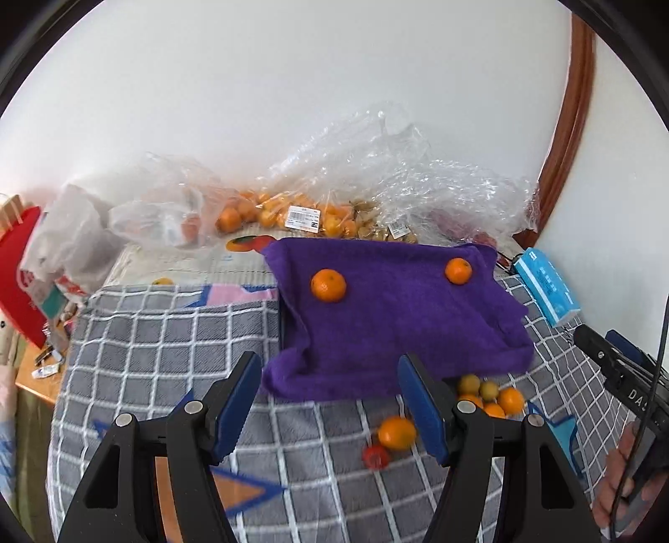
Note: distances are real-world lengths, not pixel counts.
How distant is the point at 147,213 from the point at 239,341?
195 mm

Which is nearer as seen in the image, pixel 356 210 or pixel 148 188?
pixel 148 188

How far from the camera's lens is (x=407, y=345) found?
28.5 cm

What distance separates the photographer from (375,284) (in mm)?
349

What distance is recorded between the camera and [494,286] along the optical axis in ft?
1.127

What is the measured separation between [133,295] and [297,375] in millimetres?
250

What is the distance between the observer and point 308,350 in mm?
258

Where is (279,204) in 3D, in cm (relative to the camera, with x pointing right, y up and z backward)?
(-8.3, 14.2, -39.9)

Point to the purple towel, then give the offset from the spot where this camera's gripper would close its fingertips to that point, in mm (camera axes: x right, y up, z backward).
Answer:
(402, 318), offset (90, 0, -184)

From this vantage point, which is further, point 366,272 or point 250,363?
point 366,272

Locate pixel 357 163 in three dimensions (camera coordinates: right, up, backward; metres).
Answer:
(0.045, 0.211, -0.390)

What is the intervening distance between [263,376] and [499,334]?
316mm

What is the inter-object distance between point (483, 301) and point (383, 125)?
307 millimetres

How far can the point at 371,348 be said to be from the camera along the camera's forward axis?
10.88 inches

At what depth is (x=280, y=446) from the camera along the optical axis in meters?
0.192

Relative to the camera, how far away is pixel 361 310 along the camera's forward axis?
314 mm

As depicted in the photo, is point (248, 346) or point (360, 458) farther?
point (248, 346)

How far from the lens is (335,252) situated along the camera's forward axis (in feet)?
1.162
